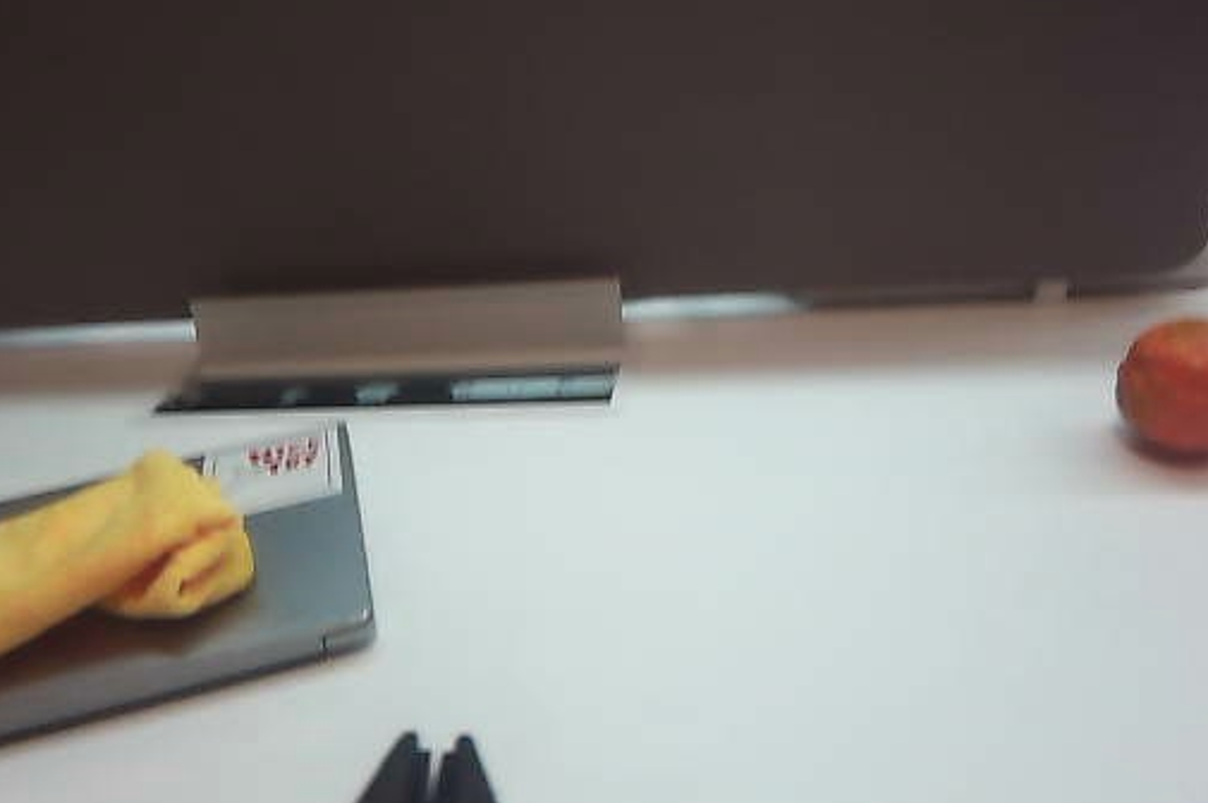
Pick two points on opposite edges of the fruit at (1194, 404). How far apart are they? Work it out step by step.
Actual size ≈ 7.6 cm
Edge pixels: (1194, 319), (1194, 455)
Apparent size = 455 - 319 = 136 px
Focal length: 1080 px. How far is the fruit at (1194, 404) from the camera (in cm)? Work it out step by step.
Depth = focal length · actual size / apparent size = 1080 · 7.6 / 136 = 60.4 cm
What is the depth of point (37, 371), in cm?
98.0
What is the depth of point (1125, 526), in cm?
58.2
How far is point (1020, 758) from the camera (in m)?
0.457
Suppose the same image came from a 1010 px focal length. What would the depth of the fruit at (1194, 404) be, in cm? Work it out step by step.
Depth = focal length · actual size / apparent size = 1010 · 7.6 / 136 = 56.4 cm
